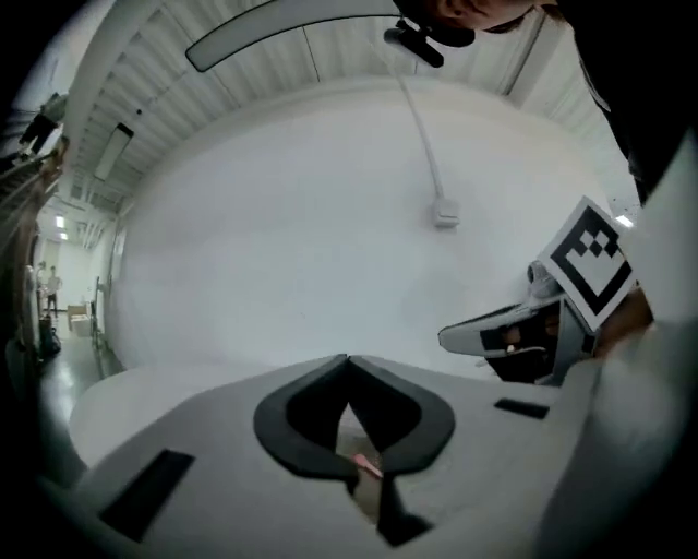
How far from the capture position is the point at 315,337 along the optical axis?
57.4 cm

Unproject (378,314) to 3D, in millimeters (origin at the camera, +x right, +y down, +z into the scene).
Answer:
(108, 133, 553)

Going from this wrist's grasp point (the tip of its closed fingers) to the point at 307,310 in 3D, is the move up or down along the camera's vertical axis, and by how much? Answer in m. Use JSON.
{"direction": "down", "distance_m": 0.074}

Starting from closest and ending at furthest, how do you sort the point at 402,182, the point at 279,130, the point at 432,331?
the point at 432,331
the point at 402,182
the point at 279,130

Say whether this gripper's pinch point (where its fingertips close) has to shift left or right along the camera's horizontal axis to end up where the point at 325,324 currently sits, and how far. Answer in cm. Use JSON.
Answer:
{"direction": "left", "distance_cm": 8.8}

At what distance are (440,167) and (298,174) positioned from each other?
648mm

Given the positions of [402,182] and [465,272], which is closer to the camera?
[465,272]

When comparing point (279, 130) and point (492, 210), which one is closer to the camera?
point (492, 210)

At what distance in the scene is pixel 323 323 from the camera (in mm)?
577

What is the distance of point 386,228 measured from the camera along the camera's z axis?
591 millimetres

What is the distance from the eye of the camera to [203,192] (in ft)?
2.59

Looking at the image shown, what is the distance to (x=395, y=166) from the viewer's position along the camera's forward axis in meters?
0.62

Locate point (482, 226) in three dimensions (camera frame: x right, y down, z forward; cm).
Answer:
(54.7, -20.2, 54.2)

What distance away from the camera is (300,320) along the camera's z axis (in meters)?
0.59

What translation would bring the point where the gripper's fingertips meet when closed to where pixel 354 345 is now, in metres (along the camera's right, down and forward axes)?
(0.017, 0.189, 0.439)

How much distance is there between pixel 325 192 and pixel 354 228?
0.704ft

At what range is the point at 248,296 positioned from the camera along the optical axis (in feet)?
2.09

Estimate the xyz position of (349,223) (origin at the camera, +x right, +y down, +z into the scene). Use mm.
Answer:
(7, -204, 614)

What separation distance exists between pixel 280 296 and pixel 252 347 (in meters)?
0.26

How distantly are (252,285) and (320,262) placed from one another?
1.032 ft

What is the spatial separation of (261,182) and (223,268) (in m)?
0.46

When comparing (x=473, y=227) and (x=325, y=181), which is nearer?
(x=473, y=227)

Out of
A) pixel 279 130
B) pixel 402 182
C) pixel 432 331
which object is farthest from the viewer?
pixel 279 130

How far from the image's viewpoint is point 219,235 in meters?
0.71

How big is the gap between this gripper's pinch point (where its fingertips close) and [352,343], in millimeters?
477

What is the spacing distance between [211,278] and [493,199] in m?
1.38

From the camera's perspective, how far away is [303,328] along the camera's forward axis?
0.58 metres
